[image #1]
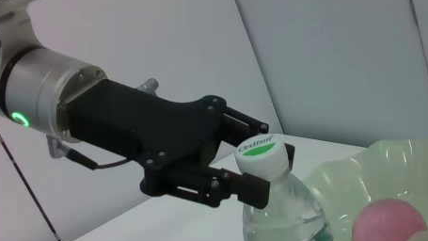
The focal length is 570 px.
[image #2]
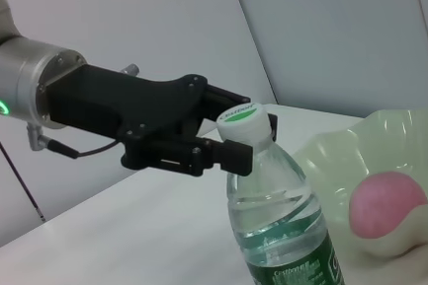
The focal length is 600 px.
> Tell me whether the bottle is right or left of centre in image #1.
Right
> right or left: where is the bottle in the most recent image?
Right
